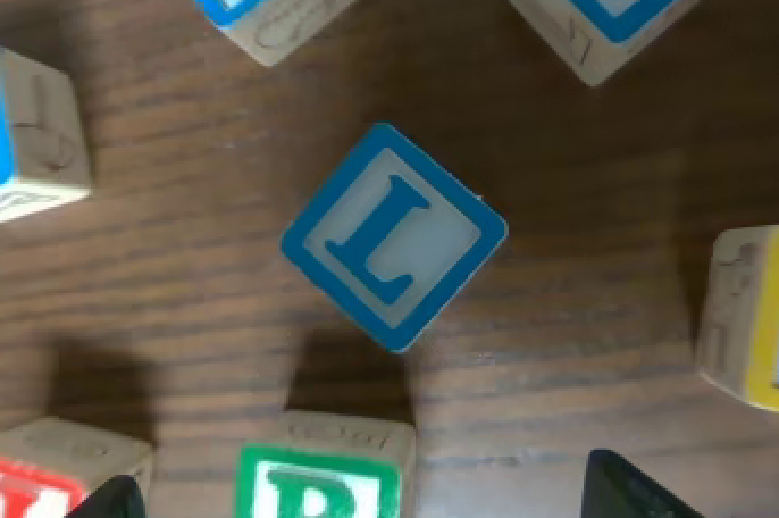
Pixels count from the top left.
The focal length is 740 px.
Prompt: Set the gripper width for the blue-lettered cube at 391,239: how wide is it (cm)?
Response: 3.0

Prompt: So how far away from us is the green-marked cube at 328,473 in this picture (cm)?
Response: 13.1

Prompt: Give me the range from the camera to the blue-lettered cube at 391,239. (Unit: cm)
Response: 12.9

